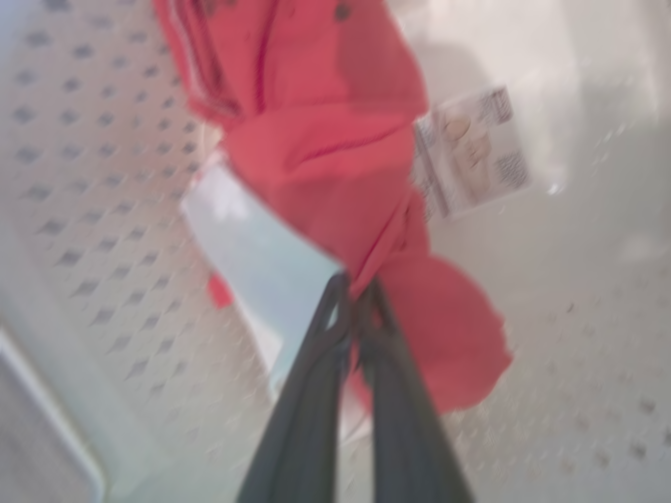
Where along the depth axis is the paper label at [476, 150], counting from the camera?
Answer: 7.5 inches
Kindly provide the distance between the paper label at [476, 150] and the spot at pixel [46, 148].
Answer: 7.9 inches
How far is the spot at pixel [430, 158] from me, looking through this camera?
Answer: 7.9 inches
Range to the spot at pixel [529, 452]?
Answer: 5.9 inches
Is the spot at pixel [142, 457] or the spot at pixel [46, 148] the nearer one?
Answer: the spot at pixel [46, 148]
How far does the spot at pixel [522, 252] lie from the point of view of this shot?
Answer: 8.0 inches
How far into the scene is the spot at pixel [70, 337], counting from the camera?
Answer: 6.0 inches
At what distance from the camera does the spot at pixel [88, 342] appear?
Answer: 6.2 inches
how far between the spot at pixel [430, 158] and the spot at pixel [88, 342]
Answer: 7.7 inches
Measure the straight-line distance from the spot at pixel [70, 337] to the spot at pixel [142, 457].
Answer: 2.4 inches
